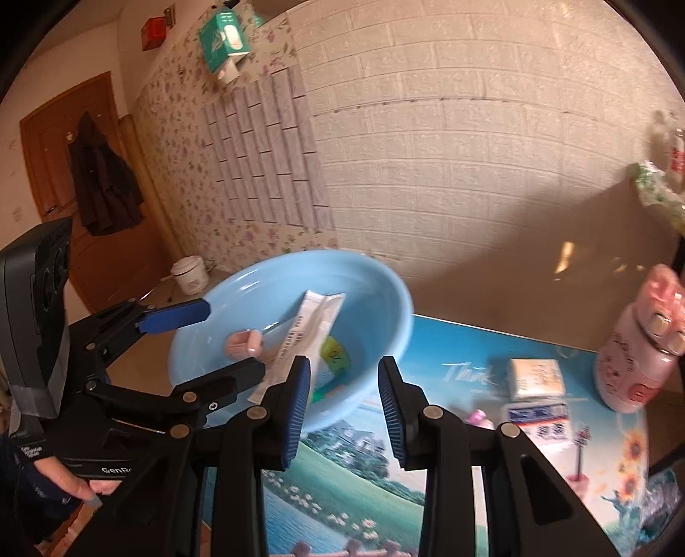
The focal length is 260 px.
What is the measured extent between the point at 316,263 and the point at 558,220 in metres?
0.586

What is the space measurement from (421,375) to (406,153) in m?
0.558

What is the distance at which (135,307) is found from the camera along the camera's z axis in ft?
0.509

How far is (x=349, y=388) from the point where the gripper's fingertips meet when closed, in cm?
4.9

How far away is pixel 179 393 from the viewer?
3.91 inches

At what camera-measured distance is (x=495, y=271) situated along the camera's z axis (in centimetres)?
64.9

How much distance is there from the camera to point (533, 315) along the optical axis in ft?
2.107

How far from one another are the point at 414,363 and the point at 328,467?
0.152 m

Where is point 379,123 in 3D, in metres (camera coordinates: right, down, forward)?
(0.094, -0.444, 0.572)

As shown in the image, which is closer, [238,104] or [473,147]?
[473,147]

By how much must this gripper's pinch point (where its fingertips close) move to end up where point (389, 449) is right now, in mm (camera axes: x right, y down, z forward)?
(43, 109, 85)

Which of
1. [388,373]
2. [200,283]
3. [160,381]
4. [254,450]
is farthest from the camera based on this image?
[200,283]

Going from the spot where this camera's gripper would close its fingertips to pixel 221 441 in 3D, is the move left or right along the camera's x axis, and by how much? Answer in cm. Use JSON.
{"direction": "left", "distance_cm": 3.7}

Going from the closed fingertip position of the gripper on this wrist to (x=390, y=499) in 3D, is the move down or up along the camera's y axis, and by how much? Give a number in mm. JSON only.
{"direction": "down", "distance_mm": 140}

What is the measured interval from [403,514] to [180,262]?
185.0cm

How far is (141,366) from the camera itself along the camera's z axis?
1.174 meters

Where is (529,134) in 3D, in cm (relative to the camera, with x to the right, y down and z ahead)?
(41.1, -35.3, 38.8)

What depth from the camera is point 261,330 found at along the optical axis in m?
0.356

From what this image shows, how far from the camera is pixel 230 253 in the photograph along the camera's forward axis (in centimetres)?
141.7

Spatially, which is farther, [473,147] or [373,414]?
[473,147]

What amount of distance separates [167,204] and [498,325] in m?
2.153

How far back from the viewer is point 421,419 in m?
0.075

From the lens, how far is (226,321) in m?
0.321

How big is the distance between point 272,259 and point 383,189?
0.477 metres

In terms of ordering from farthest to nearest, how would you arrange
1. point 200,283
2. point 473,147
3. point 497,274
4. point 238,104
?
point 200,283
point 238,104
point 497,274
point 473,147

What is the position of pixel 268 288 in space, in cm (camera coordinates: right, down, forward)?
(-10.3, -0.9, 35.3)

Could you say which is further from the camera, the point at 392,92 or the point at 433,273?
the point at 433,273
